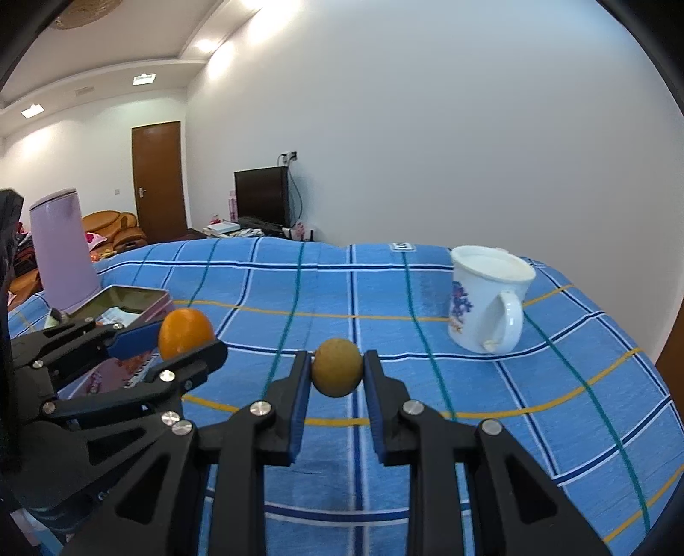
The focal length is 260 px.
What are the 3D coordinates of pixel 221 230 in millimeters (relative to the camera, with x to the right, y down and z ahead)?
(-1026, -562, 2175)

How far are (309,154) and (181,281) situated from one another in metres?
1.550

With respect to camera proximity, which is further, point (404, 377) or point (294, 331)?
point (294, 331)

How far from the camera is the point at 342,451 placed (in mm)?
158

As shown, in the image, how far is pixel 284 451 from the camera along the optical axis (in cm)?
6.4

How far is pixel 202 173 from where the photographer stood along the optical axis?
9.928 ft

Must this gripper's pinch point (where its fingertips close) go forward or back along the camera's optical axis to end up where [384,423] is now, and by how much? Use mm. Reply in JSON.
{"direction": "back", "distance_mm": 56}

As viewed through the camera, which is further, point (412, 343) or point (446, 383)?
point (412, 343)

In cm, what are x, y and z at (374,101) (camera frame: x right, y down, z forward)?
(22.1, -105.5, 115.1)

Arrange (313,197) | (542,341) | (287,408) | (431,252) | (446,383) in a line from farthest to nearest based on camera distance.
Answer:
1. (313,197)
2. (431,252)
3. (542,341)
4. (446,383)
5. (287,408)

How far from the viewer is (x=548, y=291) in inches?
11.00

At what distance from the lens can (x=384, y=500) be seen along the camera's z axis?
0.122 meters

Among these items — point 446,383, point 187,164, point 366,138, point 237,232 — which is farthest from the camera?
point 187,164

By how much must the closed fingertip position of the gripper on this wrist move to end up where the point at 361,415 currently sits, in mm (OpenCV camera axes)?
(20, 58, 58)

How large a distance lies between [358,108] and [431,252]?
1.322 metres

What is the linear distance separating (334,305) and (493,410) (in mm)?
232

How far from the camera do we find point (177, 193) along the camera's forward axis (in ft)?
11.989

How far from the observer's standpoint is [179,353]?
0.123 metres

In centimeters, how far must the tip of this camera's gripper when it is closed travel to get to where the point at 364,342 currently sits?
15.0

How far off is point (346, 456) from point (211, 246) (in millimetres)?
384

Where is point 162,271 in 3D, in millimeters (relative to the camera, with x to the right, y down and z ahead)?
(-302, -38, 388)

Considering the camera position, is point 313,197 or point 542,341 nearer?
point 542,341

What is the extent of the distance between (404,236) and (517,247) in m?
0.608

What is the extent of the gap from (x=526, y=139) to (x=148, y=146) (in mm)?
4737

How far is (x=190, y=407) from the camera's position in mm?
185

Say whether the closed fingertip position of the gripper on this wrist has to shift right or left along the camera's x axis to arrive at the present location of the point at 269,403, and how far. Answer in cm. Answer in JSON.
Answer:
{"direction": "left", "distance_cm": 2.3}

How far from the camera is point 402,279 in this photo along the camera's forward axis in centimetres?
35.1
